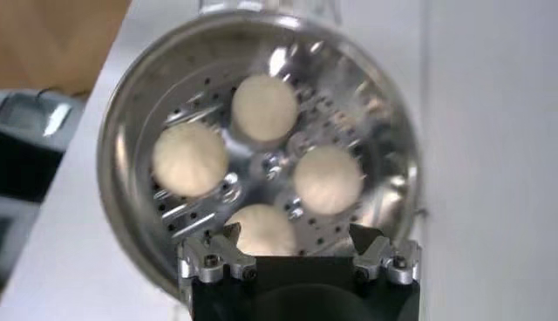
Quick sanity check: the buns at (x=263, y=108) more than 10 centimetres out from the camera? Answer yes or no.

yes

Camera-wise, the point at (x=440, y=25) or the point at (x=49, y=230), which is closer?

the point at (x=49, y=230)

Range to the point at (x=251, y=194) (centimeters)?

32 centimetres

how far is it the buns at (x=263, y=108) to the point at (x=440, y=25)
I need it in centimeters.

55 centimetres

How far from the camera would you say the point at (x=33, y=62) is (centimeters)?

117 centimetres

Compare the depth of the point at (x=127, y=167) and the point at (x=452, y=49); which is closer to the camera?

the point at (x=127, y=167)

How far is the point at (x=497, y=256) from where the picture was taken (centimeters)?

51 centimetres

I'd like to know the distance between the point at (x=49, y=230) and the point at (x=33, y=62). I need it in centimeters.

116 centimetres

